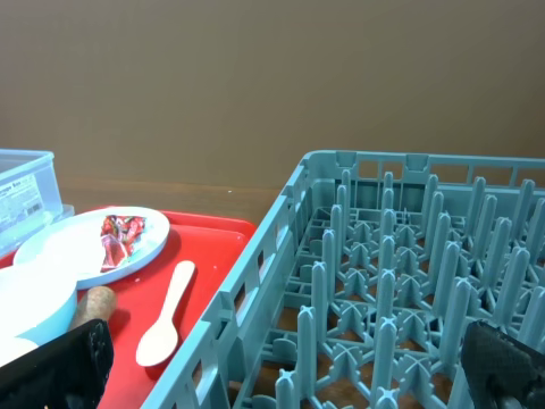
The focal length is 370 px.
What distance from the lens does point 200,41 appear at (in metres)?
0.592

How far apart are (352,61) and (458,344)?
416 mm

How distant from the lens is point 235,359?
10.60 inches

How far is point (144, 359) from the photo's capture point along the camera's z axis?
12.33 inches

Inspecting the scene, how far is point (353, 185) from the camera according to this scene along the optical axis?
52.7cm

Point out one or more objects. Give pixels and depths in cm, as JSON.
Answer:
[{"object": "rack wall", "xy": [258, 285], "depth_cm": 31.0}, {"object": "spoon", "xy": [164, 318], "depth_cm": 36.1}]

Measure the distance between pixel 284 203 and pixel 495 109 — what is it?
367 millimetres

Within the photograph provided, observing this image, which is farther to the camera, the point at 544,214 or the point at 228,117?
the point at 228,117

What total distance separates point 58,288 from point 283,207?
9.68 inches

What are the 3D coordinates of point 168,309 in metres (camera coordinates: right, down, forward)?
(-0.103, 0.105, 0.372)

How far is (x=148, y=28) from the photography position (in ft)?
1.988

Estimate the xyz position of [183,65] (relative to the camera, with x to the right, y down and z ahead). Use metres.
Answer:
(-0.147, -0.231, 0.616)

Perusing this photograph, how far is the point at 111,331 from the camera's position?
0.360 meters

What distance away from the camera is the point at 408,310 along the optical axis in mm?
341

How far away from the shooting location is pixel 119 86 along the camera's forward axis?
665mm

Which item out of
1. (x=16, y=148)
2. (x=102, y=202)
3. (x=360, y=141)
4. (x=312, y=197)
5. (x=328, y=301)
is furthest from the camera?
(x=16, y=148)

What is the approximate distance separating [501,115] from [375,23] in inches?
8.89

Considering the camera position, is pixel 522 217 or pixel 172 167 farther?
pixel 172 167
